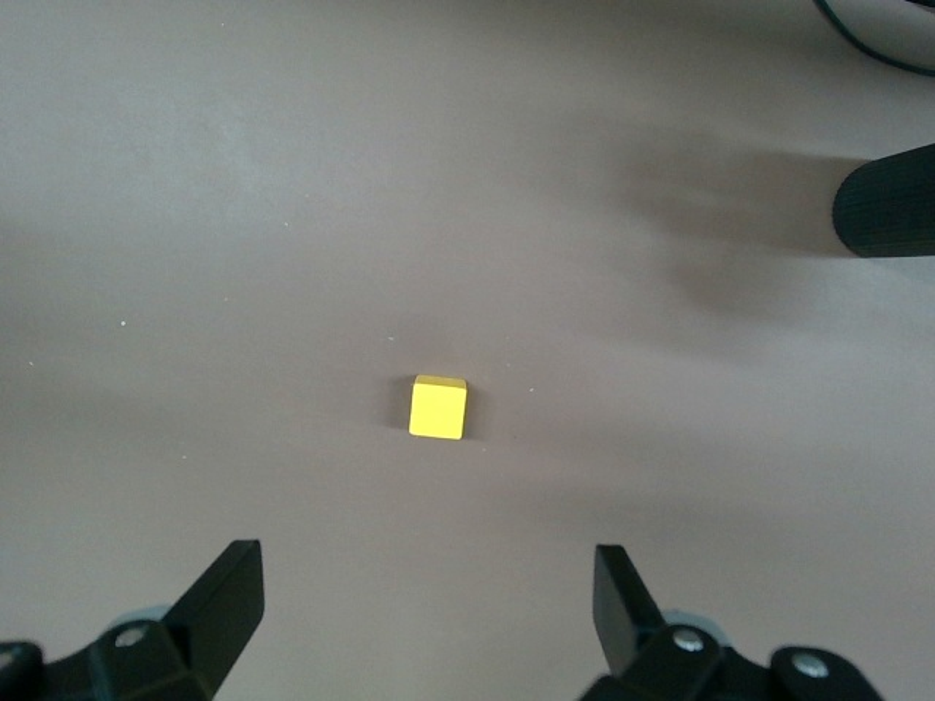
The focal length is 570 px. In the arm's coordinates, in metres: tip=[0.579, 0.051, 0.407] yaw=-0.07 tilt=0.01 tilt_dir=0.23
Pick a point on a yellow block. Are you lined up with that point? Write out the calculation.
Yellow block: at (440, 397)
Going straight down, the gripper lands at: (450, 366)
Error right in the picture ≈ -0.009 m
Error up in the picture ≈ -0.023 m
Picture right, in the arm's axes = (cos(yaw), sin(yaw)) = (cos(-0.07), sin(-0.07)) = (0.998, -0.070)
Picture up, in the arm's axes = (-sin(yaw), cos(yaw)) = (0.070, 0.998)
Move = error right × picture right + error up × picture up = -0.009 × (0.998, -0.070) + (-0.023) × (0.070, 0.998) = (-0.011, -0.022) m
Goal = tip + move = (0.579, 0.051) + (-0.011, -0.022) = (0.568, 0.029) m
Distance to move = √((-0.011)² + (-0.022)²) = 0.025 m
Lined up (within 0.02 m)? 0.025 ≥ 0.02, so no
